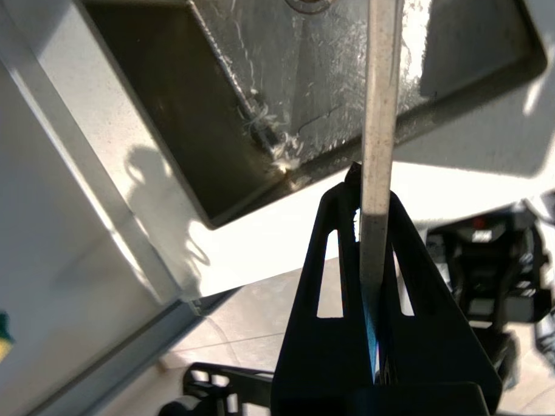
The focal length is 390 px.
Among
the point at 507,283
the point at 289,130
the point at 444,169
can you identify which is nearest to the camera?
the point at 444,169

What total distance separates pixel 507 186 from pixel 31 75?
0.76m

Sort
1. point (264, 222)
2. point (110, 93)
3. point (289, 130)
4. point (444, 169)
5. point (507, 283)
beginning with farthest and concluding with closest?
point (507, 283)
point (289, 130)
point (110, 93)
point (264, 222)
point (444, 169)

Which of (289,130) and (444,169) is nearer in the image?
(444,169)

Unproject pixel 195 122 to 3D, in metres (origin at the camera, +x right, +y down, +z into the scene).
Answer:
(-0.140, -0.148, 0.698)

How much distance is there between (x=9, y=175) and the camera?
66.5 centimetres

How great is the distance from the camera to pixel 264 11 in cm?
68.9

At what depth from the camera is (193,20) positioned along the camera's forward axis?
75.7 cm

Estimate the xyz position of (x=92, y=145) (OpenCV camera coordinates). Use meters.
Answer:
(-0.330, -0.112, 0.742)

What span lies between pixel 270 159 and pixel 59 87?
1.285 feet

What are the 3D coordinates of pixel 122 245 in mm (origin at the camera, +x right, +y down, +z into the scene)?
(-277, 69, 740)

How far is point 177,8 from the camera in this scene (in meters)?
0.74

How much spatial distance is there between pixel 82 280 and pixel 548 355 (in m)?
1.19

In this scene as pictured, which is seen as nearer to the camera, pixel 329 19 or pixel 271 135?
pixel 329 19

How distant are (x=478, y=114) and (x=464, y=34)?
0.762 ft

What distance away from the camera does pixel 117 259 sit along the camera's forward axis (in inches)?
28.98

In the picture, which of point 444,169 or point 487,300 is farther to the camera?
point 487,300

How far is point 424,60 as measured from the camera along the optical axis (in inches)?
21.91

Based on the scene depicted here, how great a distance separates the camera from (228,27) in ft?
2.43

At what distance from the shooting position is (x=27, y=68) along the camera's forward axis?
71.5 centimetres

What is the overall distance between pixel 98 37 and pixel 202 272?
40.6cm

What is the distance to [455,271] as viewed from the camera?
109.8cm

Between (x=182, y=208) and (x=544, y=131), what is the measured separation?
52.5cm
